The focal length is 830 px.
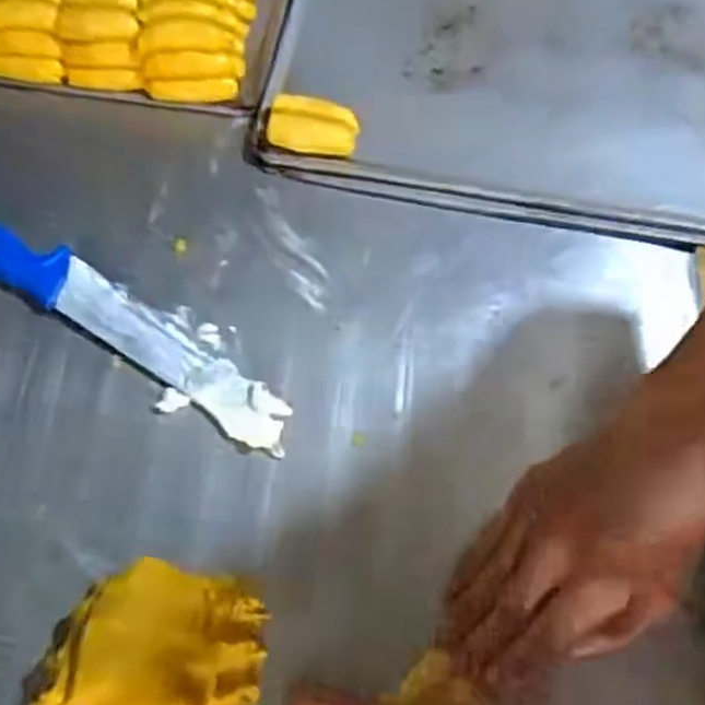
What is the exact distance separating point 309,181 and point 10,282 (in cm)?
22.7

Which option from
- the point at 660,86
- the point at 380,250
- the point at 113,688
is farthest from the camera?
the point at 660,86

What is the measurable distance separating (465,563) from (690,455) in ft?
0.450

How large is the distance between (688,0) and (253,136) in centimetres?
38.5

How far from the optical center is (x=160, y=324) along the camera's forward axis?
0.556 meters

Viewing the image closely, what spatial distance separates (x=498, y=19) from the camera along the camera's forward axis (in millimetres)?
687

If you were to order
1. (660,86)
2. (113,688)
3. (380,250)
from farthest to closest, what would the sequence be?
(660,86) → (380,250) → (113,688)

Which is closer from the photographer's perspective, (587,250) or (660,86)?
(587,250)

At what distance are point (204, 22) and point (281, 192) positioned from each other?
0.482ft

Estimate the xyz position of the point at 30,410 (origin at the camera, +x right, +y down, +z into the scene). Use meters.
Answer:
(-0.206, 0.037, 0.517)

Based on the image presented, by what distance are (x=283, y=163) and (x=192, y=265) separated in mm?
106

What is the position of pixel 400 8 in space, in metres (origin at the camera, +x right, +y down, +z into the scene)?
(0.041, -0.296, 0.707)

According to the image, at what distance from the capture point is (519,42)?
2.237 feet

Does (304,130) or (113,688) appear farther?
(304,130)

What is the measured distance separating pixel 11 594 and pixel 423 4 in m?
0.544

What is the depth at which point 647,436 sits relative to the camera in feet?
1.464

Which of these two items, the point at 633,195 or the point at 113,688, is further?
the point at 633,195

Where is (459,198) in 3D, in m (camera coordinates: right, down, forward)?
(0.078, -0.114, 0.614)

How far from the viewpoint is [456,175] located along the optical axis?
0.619m

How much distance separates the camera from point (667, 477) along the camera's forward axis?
0.442 m

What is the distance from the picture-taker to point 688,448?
17.43 inches

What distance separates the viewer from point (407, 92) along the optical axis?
2.201 ft

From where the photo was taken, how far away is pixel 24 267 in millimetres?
552
